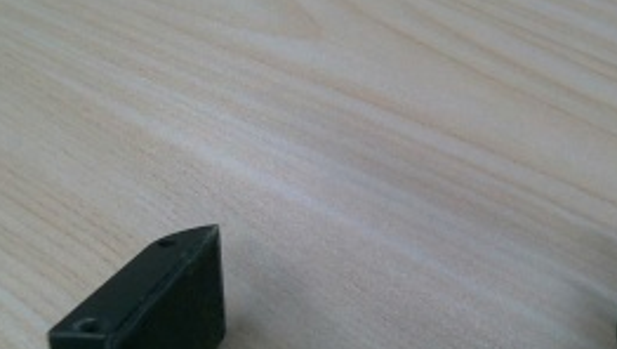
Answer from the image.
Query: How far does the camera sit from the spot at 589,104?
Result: roughly 13 cm
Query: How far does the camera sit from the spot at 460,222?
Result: roughly 11 cm
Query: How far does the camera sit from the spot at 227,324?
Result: roughly 11 cm
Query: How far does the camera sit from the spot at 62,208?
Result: roughly 12 cm
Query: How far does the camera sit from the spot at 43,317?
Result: roughly 11 cm
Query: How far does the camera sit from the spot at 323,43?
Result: roughly 15 cm
